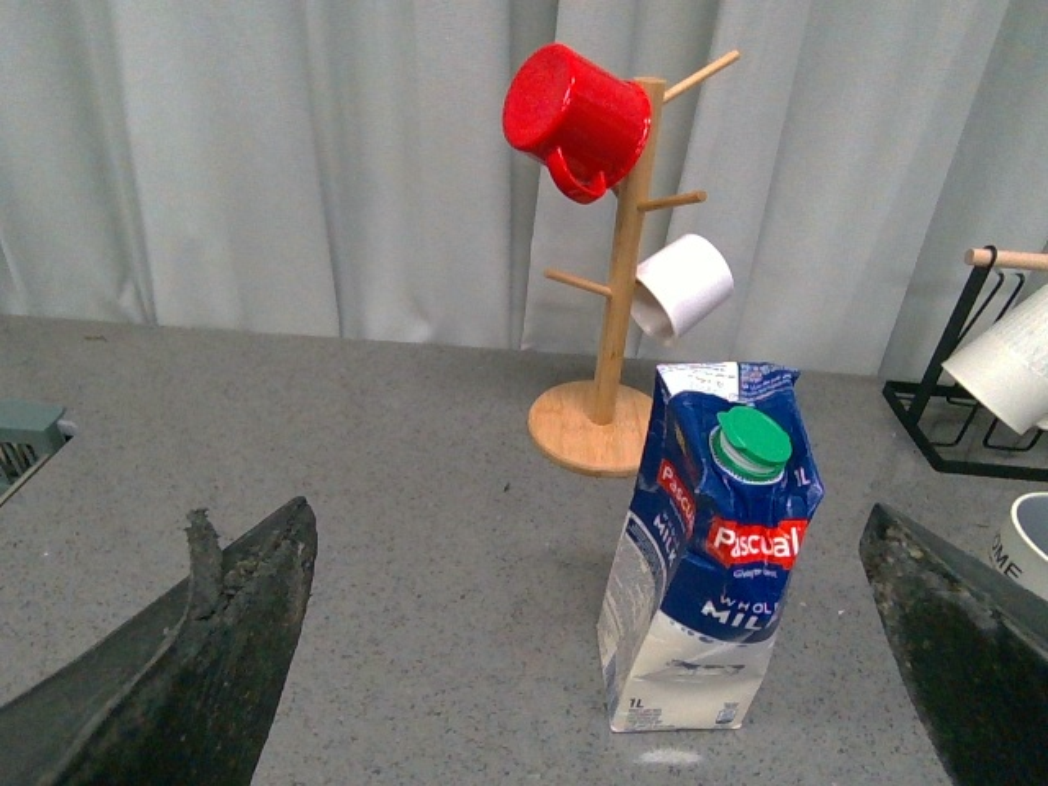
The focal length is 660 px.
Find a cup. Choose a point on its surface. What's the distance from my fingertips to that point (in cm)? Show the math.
Where the fingertips would meet: at (588, 521), depth: about 10.2 cm
Cup: at (685, 279), depth: about 50.7 cm
Forward = object depth - fingertip depth = 50.7 - 10.2 = 40.5 cm
Right of the fingertips: about 11.6 cm
Down from the fingertips: about -11.5 cm
Straight-line distance = sqrt(forward^2 + right^2 + down^2) = sqrt(40.5^2 + 11.6^2 + (-11.5)^2) = 43.7 cm
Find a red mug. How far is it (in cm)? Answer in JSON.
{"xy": [573, 115], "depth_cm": 38.5}
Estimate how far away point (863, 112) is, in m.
0.570
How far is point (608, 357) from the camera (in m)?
0.544
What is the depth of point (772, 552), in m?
0.267
